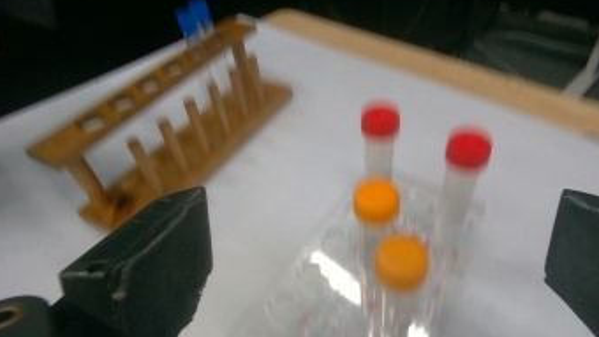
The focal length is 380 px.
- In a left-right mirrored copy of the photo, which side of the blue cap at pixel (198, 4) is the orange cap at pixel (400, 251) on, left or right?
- Left
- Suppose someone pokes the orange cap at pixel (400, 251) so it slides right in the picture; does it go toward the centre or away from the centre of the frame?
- Away from the centre
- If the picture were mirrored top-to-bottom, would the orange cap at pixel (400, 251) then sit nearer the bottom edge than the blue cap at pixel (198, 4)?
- No
